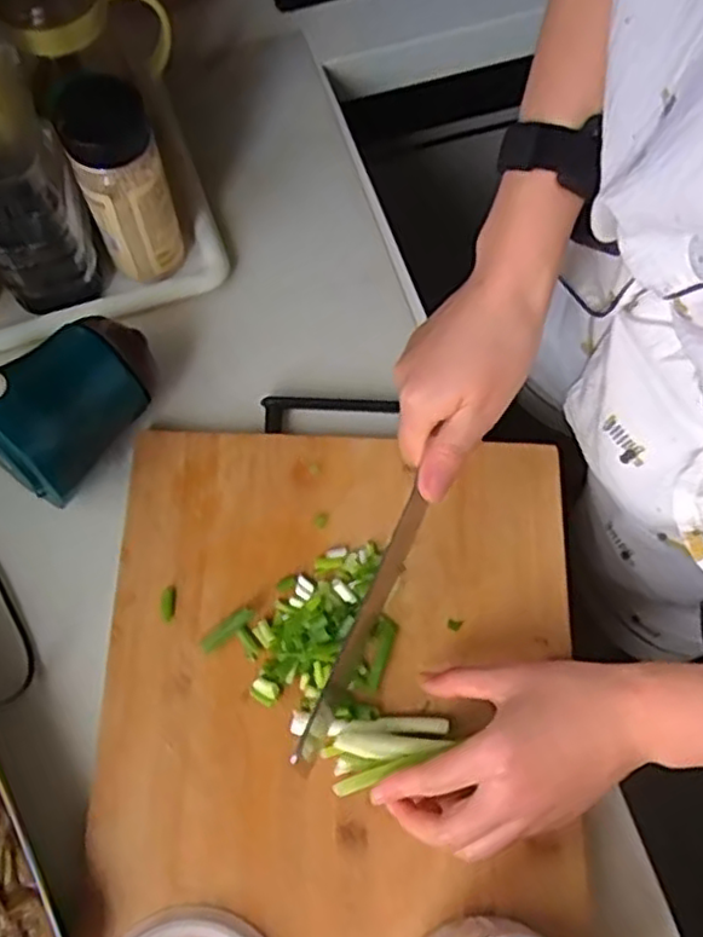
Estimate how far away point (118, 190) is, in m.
0.518
